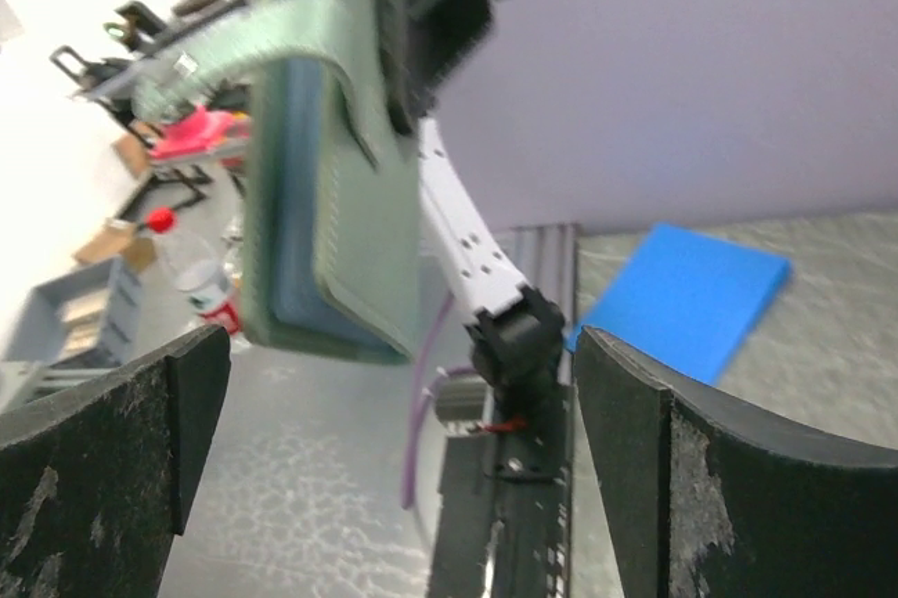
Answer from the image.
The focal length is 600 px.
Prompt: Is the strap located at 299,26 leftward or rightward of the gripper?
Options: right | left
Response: left

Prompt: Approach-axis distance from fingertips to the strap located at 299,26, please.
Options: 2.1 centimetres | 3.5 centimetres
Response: 3.5 centimetres

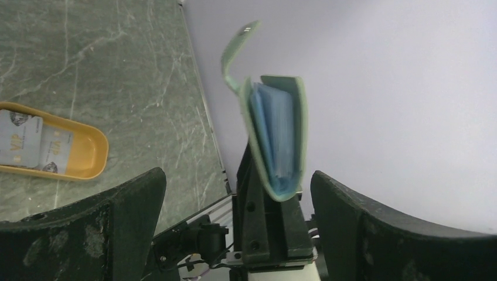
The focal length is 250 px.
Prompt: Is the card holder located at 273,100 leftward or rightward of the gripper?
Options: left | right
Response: right

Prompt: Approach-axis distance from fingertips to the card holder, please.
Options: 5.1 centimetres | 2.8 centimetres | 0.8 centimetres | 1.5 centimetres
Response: 2.8 centimetres

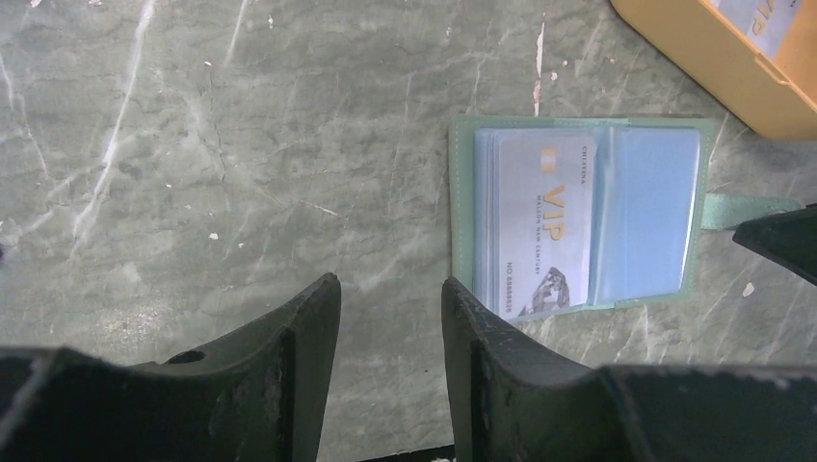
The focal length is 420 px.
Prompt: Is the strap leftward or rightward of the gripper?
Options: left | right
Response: right

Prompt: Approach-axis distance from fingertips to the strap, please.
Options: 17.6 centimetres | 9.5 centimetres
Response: 9.5 centimetres

